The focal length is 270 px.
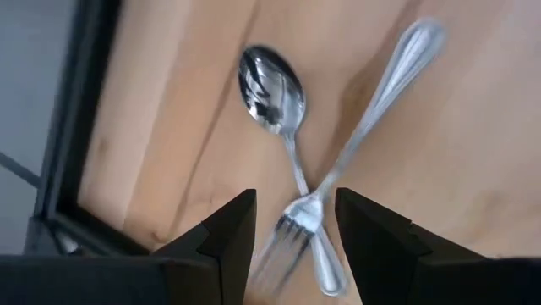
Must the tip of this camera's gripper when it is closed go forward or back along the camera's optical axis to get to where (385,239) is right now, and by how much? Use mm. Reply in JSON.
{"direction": "back", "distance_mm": 40}

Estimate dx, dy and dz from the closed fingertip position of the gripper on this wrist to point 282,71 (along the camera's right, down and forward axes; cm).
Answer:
(-0.4, -6.9, 5.3)

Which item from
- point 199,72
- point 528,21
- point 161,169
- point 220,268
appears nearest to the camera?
point 220,268

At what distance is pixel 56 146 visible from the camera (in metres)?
0.23

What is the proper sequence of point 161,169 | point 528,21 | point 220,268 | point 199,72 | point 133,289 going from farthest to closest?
1. point 161,169
2. point 199,72
3. point 528,21
4. point 220,268
5. point 133,289

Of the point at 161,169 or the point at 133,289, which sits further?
the point at 161,169

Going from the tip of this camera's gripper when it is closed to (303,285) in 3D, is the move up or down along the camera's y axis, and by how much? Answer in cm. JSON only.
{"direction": "down", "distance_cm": 8.1}

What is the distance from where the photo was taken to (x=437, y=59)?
0.521 ft

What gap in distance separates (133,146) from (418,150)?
0.702 ft

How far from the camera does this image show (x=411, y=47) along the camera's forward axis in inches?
6.29

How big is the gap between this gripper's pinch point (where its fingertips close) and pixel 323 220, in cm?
9.2

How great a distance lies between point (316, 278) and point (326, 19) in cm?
18.1

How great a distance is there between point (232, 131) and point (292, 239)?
0.300ft

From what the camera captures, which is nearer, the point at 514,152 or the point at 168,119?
the point at 514,152

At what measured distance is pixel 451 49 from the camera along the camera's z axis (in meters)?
0.16

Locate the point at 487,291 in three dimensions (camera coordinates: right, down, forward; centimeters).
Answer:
(3.3, 2.1, 4.1)

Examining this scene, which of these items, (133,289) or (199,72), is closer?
(133,289)

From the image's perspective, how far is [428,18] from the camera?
156 millimetres

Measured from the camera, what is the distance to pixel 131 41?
208mm

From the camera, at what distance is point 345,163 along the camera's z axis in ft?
0.60

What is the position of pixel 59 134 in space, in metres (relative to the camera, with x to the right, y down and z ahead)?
(-0.178, -0.018, 0.226)

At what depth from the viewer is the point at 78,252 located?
0.794ft

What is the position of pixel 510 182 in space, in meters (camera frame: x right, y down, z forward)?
(0.142, 0.016, 0.161)

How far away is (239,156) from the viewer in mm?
203

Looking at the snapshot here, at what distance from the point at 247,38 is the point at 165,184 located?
13.1 cm

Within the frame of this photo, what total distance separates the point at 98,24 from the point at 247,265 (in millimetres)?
213

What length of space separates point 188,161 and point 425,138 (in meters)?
0.17
